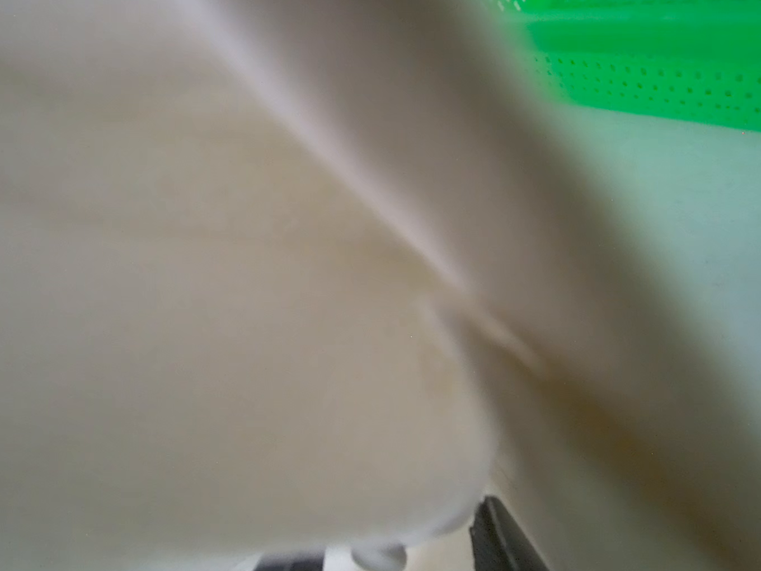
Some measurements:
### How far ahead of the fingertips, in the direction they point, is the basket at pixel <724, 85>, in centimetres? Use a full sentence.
To be level with the basket at pixel <724, 85>, the gripper must still advance 12.1cm.

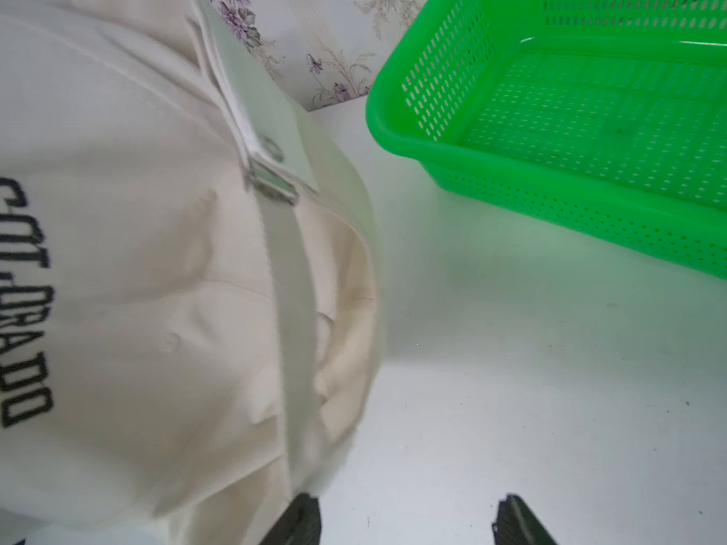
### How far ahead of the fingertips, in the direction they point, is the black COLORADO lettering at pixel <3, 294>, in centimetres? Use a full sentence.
To be level with the black COLORADO lettering at pixel <3, 294>, the gripper must still advance 5.2cm.

